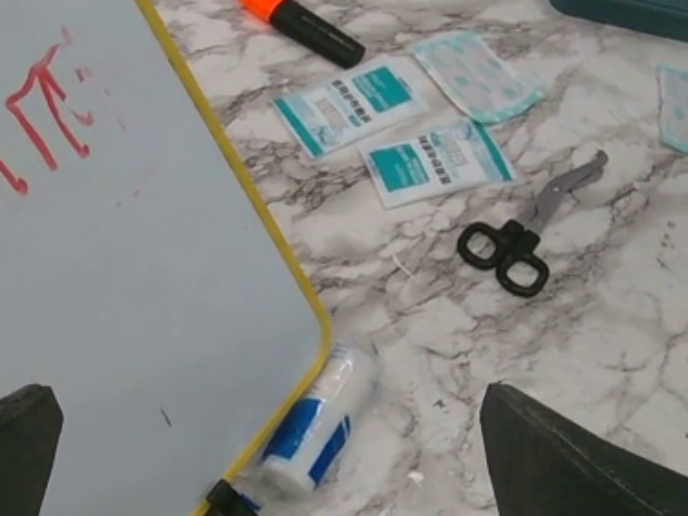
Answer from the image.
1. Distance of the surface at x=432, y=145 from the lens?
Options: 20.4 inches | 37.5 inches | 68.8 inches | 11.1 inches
20.4 inches
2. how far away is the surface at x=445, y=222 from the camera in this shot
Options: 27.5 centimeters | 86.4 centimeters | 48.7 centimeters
48.7 centimeters
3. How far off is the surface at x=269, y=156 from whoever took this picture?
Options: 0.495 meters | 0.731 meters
0.495 meters
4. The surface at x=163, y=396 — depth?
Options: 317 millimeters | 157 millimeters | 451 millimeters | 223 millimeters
317 millimeters
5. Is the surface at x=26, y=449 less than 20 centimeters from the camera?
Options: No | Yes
Yes
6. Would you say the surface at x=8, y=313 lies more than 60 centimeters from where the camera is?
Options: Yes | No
No
